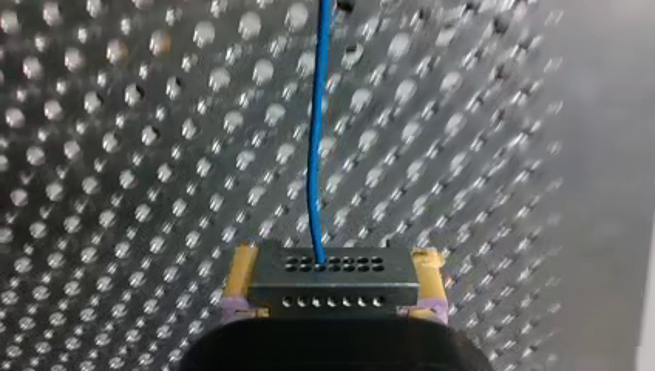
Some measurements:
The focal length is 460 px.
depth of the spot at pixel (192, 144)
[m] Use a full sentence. The spot at pixel (192, 144) is at a depth of 0.222 meters.
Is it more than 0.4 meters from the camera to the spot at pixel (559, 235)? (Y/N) N
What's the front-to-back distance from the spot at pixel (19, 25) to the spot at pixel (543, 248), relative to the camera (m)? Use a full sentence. From the camera, the spot at pixel (543, 248) is more distant than the spot at pixel (19, 25) by 0.042 meters.
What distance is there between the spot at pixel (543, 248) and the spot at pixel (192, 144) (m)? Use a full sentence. A string stretched from the spot at pixel (543, 248) to the spot at pixel (192, 144) would measure 0.184 meters.
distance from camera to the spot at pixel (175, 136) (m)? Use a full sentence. The estimated depth of the spot at pixel (175, 136) from the camera is 0.220 meters.
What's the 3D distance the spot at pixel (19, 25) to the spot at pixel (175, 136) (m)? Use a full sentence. In the real scene, the spot at pixel (19, 25) and the spot at pixel (175, 136) are separated by 0.078 meters, point to point.
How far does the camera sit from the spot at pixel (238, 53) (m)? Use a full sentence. Judging by eye, the spot at pixel (238, 53) is 0.201 meters from the camera.
